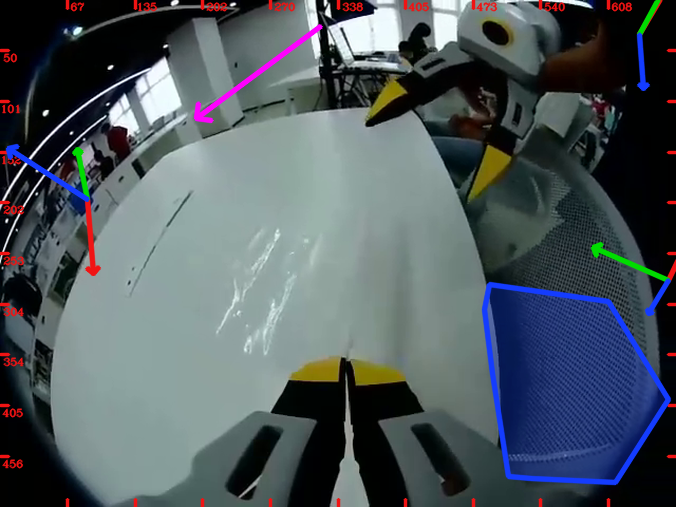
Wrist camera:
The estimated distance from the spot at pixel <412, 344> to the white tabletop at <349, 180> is 29 centimetres.
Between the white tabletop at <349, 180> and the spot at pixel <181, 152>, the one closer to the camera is the white tabletop at <349, 180>.
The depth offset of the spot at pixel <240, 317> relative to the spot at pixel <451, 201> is -8 centimetres.
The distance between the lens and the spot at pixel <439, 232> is 28 centimetres.
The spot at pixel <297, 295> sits 25 centimetres from the camera.
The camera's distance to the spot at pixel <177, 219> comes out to 40 centimetres.
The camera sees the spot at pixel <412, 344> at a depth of 20 centimetres.
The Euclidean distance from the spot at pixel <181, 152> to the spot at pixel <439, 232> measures 109 centimetres.
